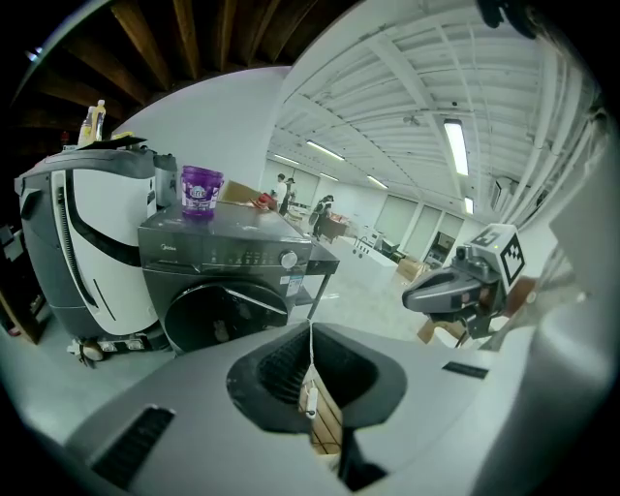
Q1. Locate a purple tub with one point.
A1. (201, 190)

